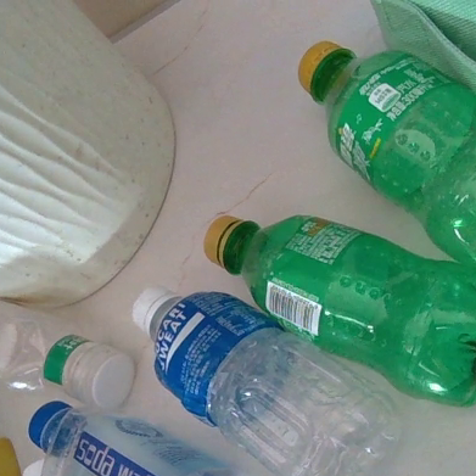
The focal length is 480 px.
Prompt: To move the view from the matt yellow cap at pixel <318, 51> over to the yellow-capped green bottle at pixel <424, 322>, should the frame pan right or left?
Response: right

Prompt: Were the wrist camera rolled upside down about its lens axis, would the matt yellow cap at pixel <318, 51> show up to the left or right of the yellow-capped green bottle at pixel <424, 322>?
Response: right

